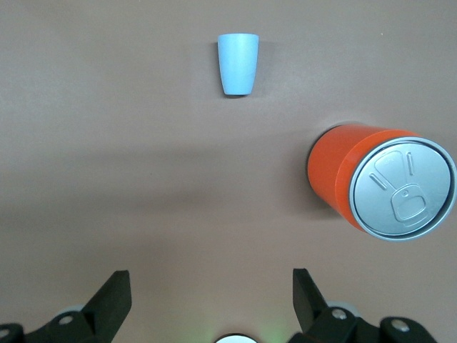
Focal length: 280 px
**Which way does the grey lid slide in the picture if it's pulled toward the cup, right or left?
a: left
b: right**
a: left

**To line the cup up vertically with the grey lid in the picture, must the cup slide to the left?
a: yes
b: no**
b: no

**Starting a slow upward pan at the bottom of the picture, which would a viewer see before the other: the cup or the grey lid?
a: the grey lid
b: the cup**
a: the grey lid

